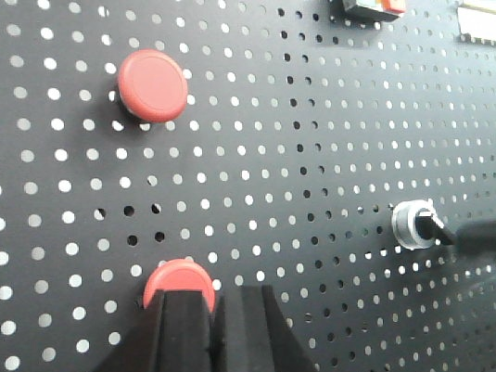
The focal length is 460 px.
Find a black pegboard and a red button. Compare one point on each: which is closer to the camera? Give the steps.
Black pegboard: pixel (343, 159), depth: about 32.6 cm
Red button: pixel (178, 282), depth: about 23.1 cm
Comparison: 23.1 < 32.6
Closer to the camera: red button
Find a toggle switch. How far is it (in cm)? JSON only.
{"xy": [414, 224], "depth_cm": 33.3}
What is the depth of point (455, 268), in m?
0.380
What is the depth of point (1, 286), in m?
0.208
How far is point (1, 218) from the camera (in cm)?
21.2
